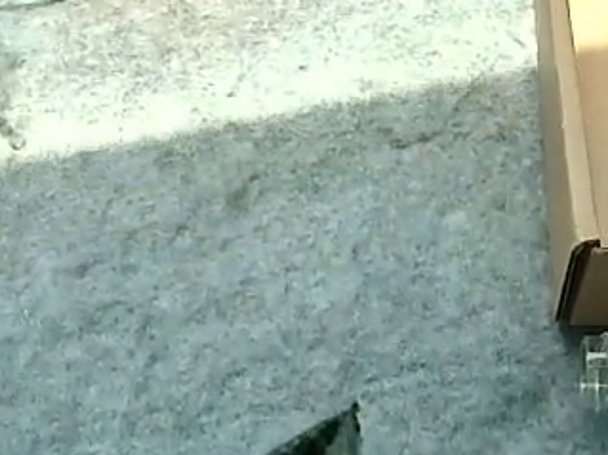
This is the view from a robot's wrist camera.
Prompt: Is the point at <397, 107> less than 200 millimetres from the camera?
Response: Nope.

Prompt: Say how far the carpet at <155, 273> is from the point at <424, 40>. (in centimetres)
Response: 12 centimetres.

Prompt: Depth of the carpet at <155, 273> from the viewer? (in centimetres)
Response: 25 centimetres.

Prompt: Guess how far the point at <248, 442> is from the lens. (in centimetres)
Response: 22 centimetres.

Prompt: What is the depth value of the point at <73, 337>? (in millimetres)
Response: 247 millimetres.

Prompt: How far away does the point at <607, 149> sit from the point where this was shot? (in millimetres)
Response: 252 millimetres.

